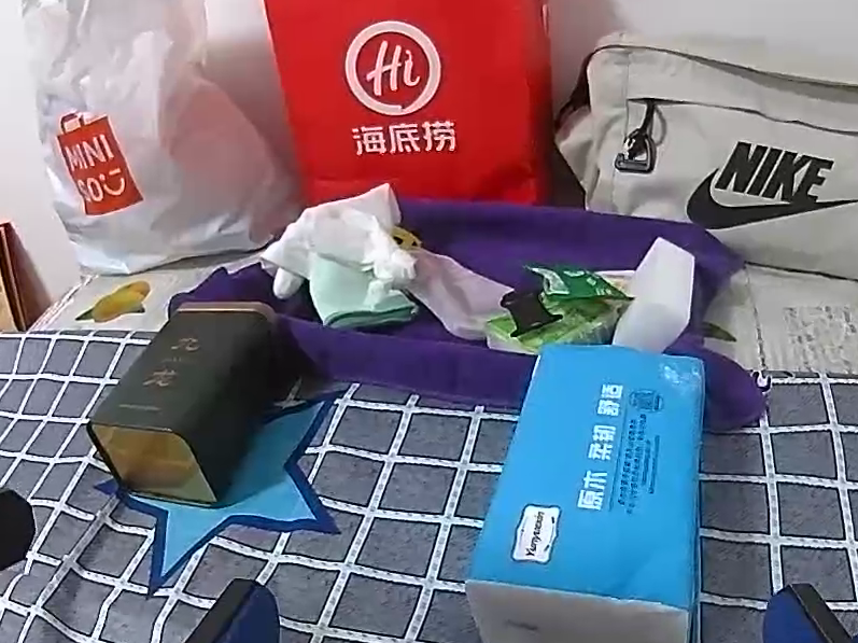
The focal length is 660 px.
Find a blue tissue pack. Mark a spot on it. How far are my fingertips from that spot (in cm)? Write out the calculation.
Where the fingertips would meet: at (527, 590), depth ≈ 12.9 cm
Blue tissue pack: at (589, 542), depth ≈ 25.4 cm
Forward = object depth - fingertip depth = 25.4 - 12.9 = 12.5 cm
Right of the fingertips ≈ 2.5 cm
Down from the fingertips ≈ 1.6 cm
Straight-line distance = sqrt(forward^2 + right^2 + down^2) = sqrt(12.5^2 + 2.5^2 + 1.6^2) = 12.8 cm
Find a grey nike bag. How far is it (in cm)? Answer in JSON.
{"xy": [804, 172], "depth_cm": 47.0}
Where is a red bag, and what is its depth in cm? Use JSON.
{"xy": [409, 41], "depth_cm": 48.0}
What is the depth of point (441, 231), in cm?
56.3
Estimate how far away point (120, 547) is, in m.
0.328
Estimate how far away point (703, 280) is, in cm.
44.9
